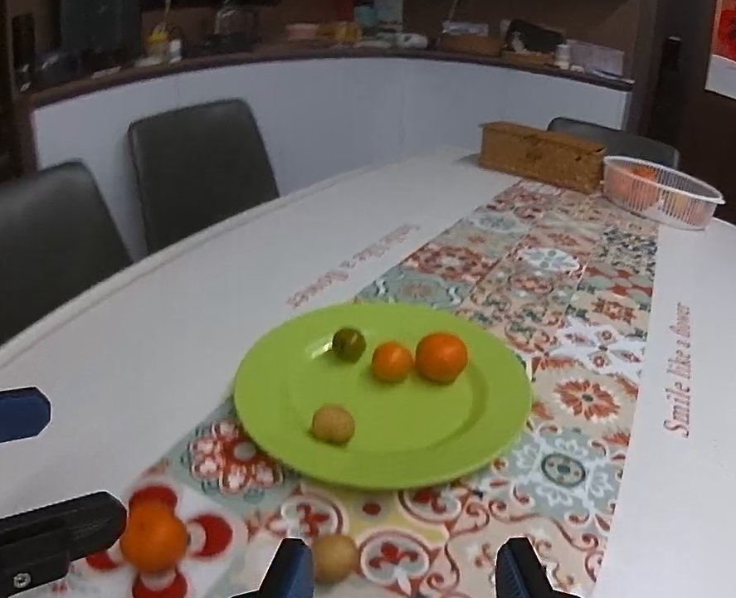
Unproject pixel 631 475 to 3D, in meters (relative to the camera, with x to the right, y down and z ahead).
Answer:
(0.186, 0.118, 0.311)

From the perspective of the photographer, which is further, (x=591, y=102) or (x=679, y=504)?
(x=591, y=102)

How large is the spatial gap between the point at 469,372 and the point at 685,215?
716 mm

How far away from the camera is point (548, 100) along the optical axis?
1808mm

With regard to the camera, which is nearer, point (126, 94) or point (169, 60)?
point (126, 94)

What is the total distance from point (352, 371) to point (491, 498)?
15.7 centimetres

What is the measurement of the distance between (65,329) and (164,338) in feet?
0.452

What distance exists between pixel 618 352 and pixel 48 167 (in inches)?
39.10

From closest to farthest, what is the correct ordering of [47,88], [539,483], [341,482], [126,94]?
[341,482], [539,483], [47,88], [126,94]

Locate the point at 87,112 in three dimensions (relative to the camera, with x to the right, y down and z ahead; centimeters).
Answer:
(-60.5, -43.9, 95.0)

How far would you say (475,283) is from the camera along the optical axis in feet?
1.858

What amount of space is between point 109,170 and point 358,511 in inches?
40.97

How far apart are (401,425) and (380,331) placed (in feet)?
0.379

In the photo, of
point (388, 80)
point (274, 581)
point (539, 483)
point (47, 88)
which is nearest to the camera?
point (274, 581)

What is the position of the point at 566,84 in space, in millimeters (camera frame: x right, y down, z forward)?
(725, -864, 1751)

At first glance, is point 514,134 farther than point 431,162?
No

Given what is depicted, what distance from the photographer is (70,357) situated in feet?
1.450

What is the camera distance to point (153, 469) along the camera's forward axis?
0.318 m

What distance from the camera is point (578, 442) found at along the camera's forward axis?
343mm

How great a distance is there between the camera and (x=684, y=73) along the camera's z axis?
1.829 m

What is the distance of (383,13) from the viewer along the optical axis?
2.237 metres

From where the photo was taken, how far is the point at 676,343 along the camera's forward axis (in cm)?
47.3

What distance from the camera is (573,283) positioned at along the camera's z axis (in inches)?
22.92
